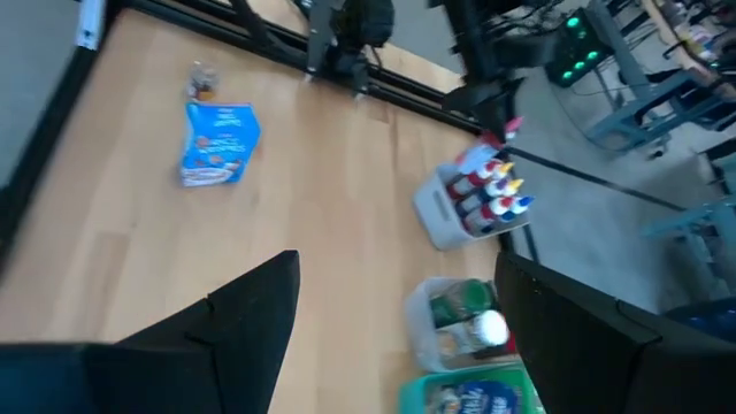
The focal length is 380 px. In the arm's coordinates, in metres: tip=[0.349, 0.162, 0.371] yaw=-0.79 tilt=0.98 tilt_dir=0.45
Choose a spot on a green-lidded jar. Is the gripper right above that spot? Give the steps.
Green-lidded jar: pixel (464, 299)
Spot straight below the gripper: (220, 385)
Gap right in the picture ~ 0.280 m
Gap up in the picture ~ 0.109 m
Picture right, in the arm's axes = (cos(yaw), sin(yaw)) = (cos(-0.79), sin(-0.79)) = (0.704, -0.710)
Picture up, in the arm's axes = (-sin(yaw), cos(yaw)) = (0.710, 0.704)
Move = gap right * picture right + gap up * picture up = 0.280 * (0.704, -0.710) + 0.109 * (0.710, 0.704) = (0.275, -0.122) m
Goal = tip + move = (0.349, 0.162) + (0.275, -0.122) = (0.624, 0.040) m
Length of the move = sqrt(0.275**2 + (-0.122)**2) = 0.301 m
Lined up (within 0.02 m)? 0.301 >= 0.02, so no
